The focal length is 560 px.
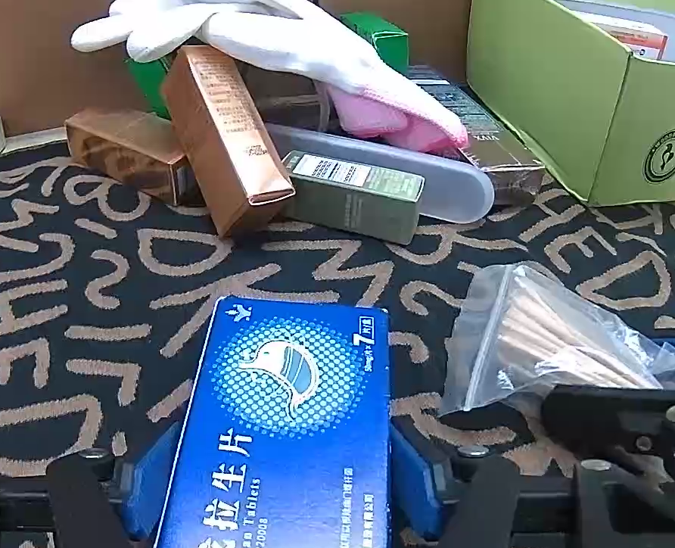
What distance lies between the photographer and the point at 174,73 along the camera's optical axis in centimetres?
22.8

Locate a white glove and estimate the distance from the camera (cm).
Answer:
(261, 16), 22.9 cm

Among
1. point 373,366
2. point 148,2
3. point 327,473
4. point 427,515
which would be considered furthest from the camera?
point 148,2

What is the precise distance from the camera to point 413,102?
9.62 inches

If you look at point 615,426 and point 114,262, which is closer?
point 615,426

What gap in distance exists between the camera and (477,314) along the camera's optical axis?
194mm

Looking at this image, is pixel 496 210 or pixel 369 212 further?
pixel 496 210

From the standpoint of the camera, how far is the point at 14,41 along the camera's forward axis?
0.27 metres

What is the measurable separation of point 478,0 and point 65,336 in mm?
321

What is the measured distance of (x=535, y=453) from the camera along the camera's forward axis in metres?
0.17

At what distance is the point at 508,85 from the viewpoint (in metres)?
0.33

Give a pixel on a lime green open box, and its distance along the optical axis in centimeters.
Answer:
[647,99], 23.4 centimeters

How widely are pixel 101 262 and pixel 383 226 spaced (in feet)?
0.39

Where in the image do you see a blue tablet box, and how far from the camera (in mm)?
(284, 440), 136 mm

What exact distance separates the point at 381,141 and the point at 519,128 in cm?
11.1

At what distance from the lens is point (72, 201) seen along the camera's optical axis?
0.806ft

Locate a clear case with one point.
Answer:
(457, 191)

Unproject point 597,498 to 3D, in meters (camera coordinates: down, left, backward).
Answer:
(0.037, -0.044, -0.082)

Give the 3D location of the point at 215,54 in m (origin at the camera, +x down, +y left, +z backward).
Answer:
(-0.097, 0.052, -0.230)

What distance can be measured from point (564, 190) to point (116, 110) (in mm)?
242

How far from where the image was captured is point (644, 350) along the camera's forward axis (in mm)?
165
